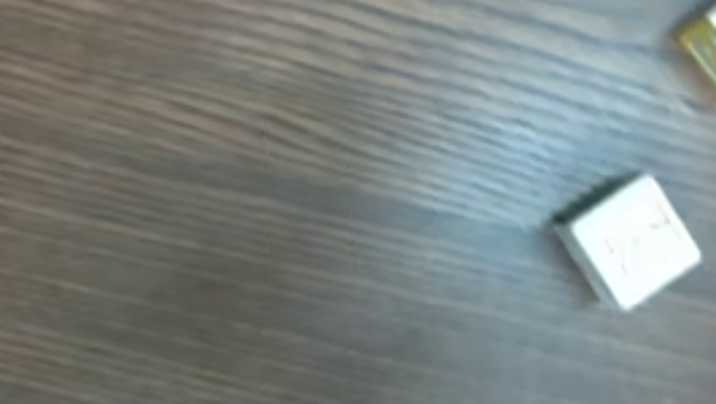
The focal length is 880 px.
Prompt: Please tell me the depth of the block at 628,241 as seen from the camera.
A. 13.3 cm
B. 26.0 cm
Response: B.

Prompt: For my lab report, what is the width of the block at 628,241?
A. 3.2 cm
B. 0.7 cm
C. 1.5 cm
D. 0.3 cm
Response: A.

